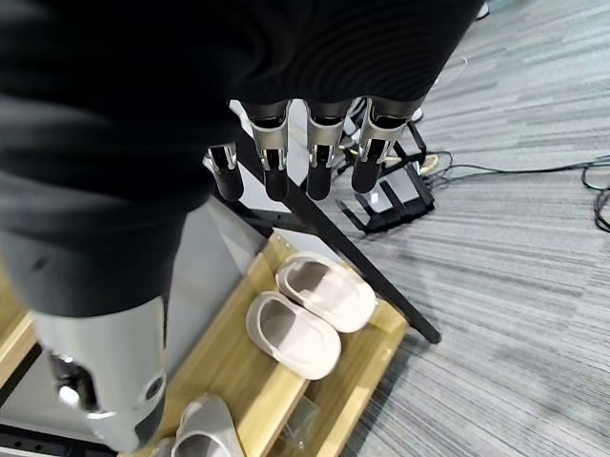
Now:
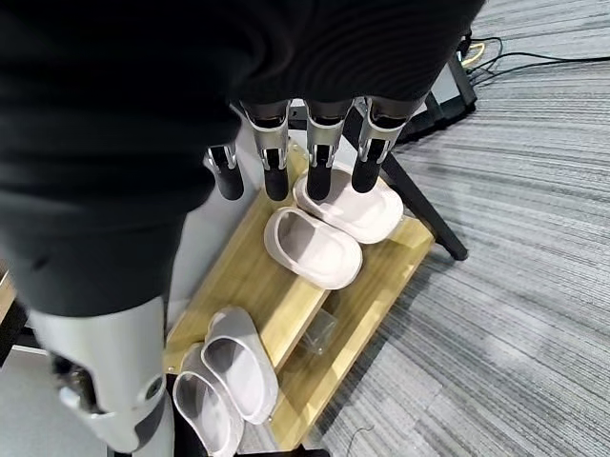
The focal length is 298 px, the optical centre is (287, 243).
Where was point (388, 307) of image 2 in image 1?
[370, 393]
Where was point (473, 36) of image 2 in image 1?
[428, 149]
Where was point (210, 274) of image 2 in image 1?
[189, 359]
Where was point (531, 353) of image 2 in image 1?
[511, 443]
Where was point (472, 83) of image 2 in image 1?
[429, 186]
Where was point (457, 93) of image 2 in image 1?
[416, 195]
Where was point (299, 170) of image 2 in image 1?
[281, 259]
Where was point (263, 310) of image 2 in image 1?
[242, 399]
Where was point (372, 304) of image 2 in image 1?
[353, 390]
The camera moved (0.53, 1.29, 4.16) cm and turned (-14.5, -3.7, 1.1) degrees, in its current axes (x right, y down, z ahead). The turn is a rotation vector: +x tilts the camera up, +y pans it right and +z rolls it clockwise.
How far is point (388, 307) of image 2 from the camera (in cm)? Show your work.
In image 1: (370, 393)
Lens distortion: small
Corrected for the turn = (370, 393) rotated by (14.5, 3.7, -1.1) degrees = (385, 308)
Disparity in x = 385 − 388 = -3 px, too small to triangulate
Estimated depth ≈ 61.6 cm
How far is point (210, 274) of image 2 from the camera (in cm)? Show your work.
In image 1: (189, 359)
Lens distortion: small
Corrected for the turn = (189, 359) rotated by (14.5, 3.7, -1.1) degrees = (217, 279)
Disparity in x = 217 − 210 = 7 px, too small to triangulate
Estimated depth ≈ 64.6 cm
